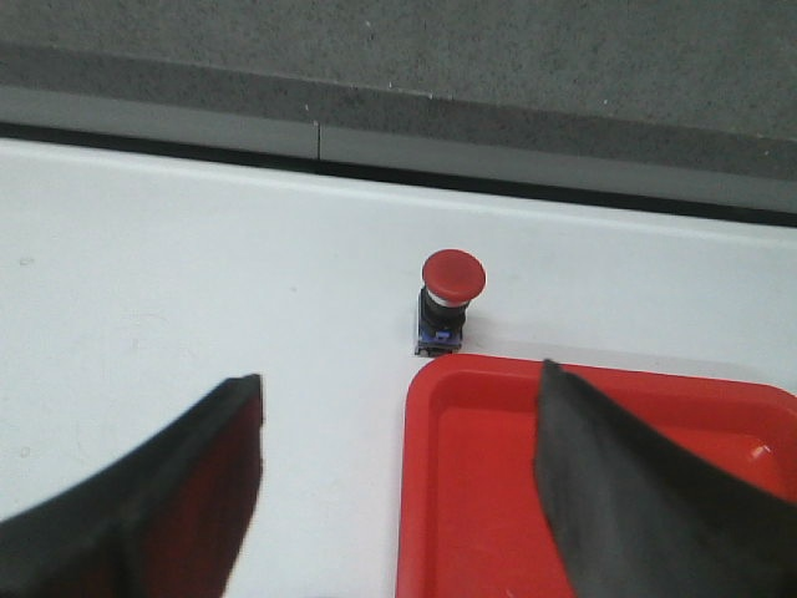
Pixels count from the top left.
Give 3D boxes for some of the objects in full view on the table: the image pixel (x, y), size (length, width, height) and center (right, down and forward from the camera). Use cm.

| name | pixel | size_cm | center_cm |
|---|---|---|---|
| small bottle with red cap | [452, 278] | [3.7, 3.6, 7.5] | [3.0, 0.8, 39.6] |

